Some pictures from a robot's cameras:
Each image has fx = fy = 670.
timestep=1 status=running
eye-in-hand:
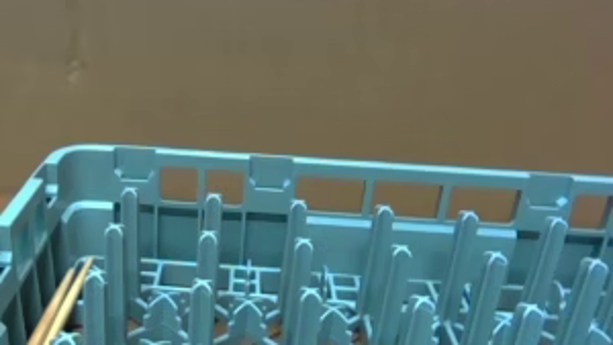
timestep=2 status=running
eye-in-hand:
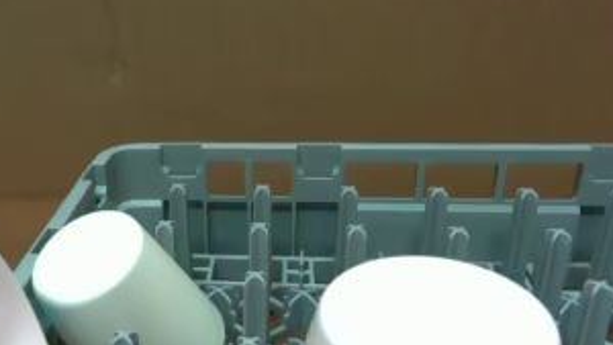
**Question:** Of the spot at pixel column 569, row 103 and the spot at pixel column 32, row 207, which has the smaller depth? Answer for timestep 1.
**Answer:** The spot at pixel column 32, row 207

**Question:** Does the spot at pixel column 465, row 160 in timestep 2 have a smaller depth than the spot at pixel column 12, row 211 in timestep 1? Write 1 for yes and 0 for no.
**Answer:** 0

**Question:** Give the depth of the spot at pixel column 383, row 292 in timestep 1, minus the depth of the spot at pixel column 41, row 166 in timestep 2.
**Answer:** -186 mm

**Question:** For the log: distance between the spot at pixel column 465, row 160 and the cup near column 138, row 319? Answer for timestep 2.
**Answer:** Roughly 259 mm

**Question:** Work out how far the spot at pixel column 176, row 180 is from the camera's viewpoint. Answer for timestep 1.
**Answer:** Roughly 461 mm

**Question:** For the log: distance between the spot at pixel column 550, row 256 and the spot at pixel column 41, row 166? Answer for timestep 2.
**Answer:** Roughly 451 mm

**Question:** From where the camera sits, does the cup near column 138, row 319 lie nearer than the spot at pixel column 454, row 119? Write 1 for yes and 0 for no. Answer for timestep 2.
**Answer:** 1

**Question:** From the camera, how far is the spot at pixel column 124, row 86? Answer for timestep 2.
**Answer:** Roughly 591 mm

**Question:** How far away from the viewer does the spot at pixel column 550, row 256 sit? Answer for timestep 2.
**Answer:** Roughly 405 mm

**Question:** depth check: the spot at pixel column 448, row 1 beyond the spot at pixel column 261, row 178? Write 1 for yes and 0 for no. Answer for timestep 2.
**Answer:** 1

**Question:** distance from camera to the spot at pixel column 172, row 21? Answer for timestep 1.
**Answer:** Roughly 556 mm

